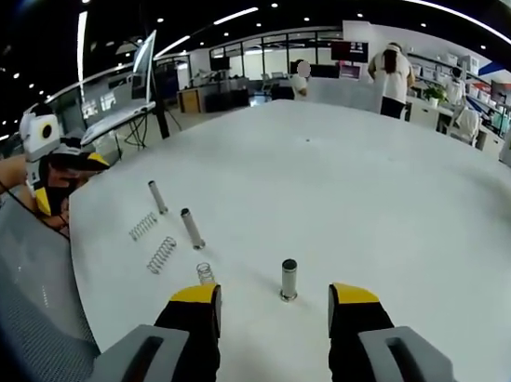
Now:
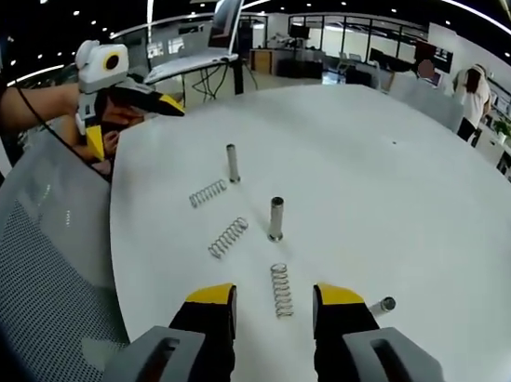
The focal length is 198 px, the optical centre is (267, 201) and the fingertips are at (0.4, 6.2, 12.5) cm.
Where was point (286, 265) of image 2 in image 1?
[209, 265]
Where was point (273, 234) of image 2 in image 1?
[196, 244]
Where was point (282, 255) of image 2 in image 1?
[207, 258]
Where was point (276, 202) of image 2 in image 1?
[184, 212]
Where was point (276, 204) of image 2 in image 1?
[184, 214]
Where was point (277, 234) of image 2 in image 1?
[199, 243]
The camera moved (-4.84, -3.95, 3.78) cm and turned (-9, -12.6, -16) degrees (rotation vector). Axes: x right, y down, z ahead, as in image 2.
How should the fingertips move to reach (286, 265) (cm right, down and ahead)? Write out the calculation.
In image 1: (209, 265)
Lens distortion: small
Without the rotation = (209, 265) rotated by (9, 12.6, 16) degrees = (245, 219)
Disparity in y = 219 - 265 = -46 px
Pixels from centre = 219 - 201 = 18 px
Depth = (focal length * move down - pixels from centre * move ahead) / disparity = (198 * (-3.95) - 18 * 3.78) / (-46) = (-782.1 - 68.04) / (-46) = -850.14 / (-46) = 18.5 cm
Right of the camera ~ 1.8 cm
Down from the camera ~ 6.2 cm
Offset = (right, down, depth) - fingertips = (1.8, 6.2, 18.5) - (0.4, 6.2, 12.5) = (1.4, 0.0, 6.0) cm
Between the fingers? no
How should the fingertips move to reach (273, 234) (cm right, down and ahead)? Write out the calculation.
In image 1: (196, 244)
Lens distortion: small
Without the rotation = (196, 244) rotated by (9, 12.6, 16) degrees = (238, 197)
Disparity in y = 197 - 234 = -37 px
Pixels from centre = 197 - 201 = -4 px
Depth = (focal length * move down - pixels from centre * move ahead) / disparity = (198 * (-3.95) - (-4) * 3.78) / (-37) = (-782.1 - (-15.12)) / (-37) = -766.98 / (-37) = 20.7 cm
Right of the camera = (x - centre x) * depth / focal length = (273 - 267) * 20.7 / 198 = 0.6 cm
Down from the camera = (y - centre y) * depth / focal length = (234 - 201) * 20.7 / 198 = 3.5 cm
Offset = (right, down, depth) - fingertips = (0.6, 3.5, 20.7) - (0.4, 6.2, 12.5) = (0.2, -2.7, 8.2) cm
Between the fingers? no
